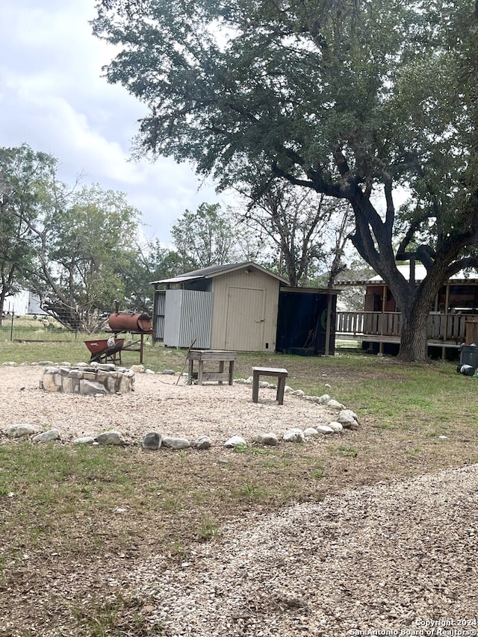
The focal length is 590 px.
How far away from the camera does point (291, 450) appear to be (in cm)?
554

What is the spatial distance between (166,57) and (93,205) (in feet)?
59.1

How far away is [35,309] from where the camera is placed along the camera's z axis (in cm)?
4166

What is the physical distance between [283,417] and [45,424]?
2.75 m

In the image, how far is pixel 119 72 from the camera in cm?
1612

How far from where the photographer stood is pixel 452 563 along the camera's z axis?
3072 mm

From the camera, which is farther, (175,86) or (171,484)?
(175,86)

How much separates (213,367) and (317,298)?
9.45m

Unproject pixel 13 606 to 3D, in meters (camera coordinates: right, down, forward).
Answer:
(-0.96, 1.22, 2.52)

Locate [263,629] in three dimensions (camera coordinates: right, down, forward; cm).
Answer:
(10, 126, 241)

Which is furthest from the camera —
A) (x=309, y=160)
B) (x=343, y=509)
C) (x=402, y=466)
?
(x=309, y=160)

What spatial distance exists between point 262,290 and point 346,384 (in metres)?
8.52

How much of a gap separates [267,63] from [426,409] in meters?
10.2

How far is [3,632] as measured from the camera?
2.35 m

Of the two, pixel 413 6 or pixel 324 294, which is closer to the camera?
pixel 413 6

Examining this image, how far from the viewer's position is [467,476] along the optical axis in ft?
15.6

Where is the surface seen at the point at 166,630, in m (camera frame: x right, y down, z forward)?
(-0.29, 1.25, 2.38)

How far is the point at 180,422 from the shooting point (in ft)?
21.1

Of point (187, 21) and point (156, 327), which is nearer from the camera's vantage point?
point (187, 21)

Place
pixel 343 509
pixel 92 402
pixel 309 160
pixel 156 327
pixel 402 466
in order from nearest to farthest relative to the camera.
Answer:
pixel 343 509 → pixel 402 466 → pixel 92 402 → pixel 309 160 → pixel 156 327

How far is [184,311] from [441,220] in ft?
26.3

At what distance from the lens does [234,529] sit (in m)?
3.45

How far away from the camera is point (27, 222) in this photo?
29.3 m
